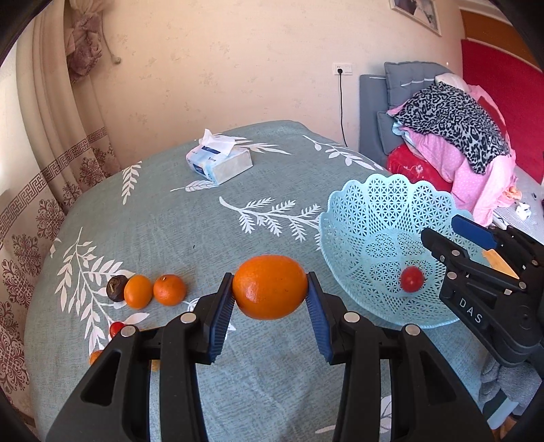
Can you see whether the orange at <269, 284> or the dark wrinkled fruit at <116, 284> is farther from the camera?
The dark wrinkled fruit

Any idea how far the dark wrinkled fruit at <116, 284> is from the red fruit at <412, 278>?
14.3 inches

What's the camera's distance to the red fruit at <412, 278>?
7.1 inches

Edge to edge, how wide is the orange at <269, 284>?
1.6 inches

